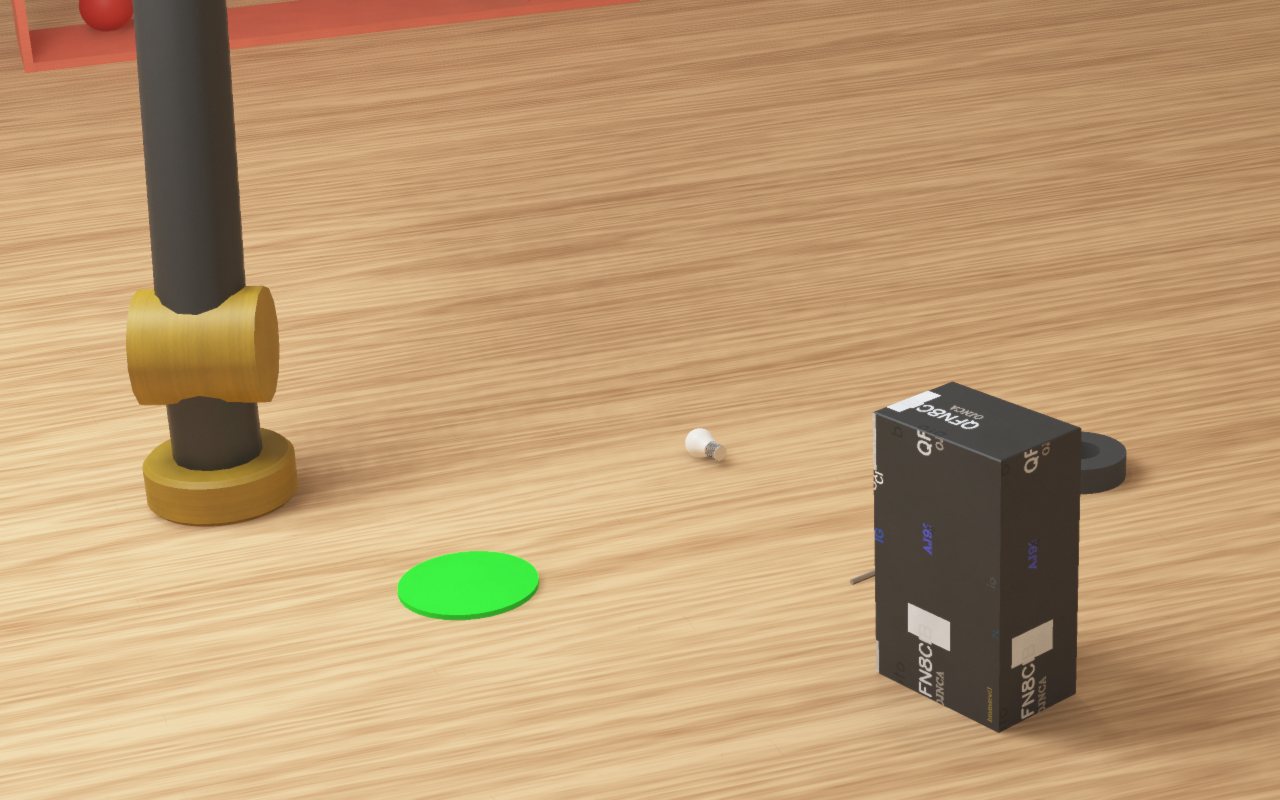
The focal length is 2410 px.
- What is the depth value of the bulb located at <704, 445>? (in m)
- 1.78 m
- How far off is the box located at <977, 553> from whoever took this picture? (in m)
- 1.37 m
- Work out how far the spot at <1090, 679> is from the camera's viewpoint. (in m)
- 1.46 m
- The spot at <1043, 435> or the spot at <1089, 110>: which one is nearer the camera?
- the spot at <1043, 435>
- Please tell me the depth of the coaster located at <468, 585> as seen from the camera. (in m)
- 1.61 m
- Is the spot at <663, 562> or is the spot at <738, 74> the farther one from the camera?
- the spot at <738, 74>
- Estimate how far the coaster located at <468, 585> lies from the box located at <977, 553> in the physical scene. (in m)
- 0.39 m
